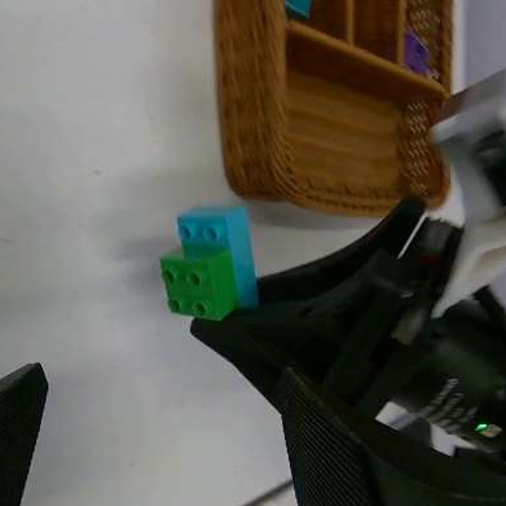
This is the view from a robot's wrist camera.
**Question:** Sighting down the gripper, is the small green studded plastic brick located at (197, 272) within 1 inch of that line?
**Answer:** no

**Question:** Distance from the end of the fingers to the brown woven wicker tray located at (326, 117), please. Measure in inches. Round it.
**Answer:** It measures 16 inches.

**Question:** Along the line the hand is pointing, how far ahead of the fingertips does the small green studded plastic brick located at (197, 272) lie? Measure in inches. Round it.
**Answer:** 4 inches more.

